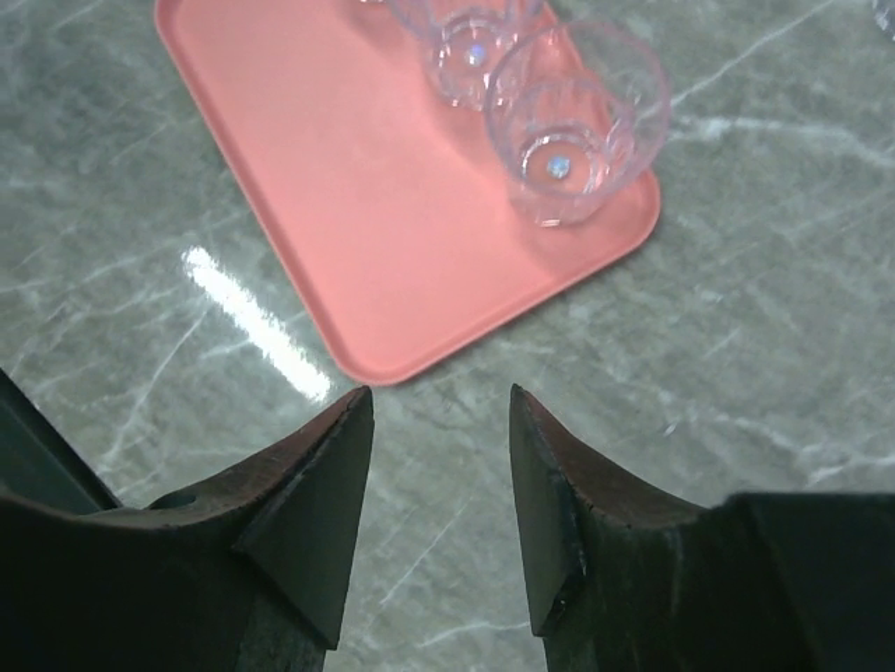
[request] Which side would I find the tray @ (371, 182) on relative to my fingers, left or right?
[reply] left
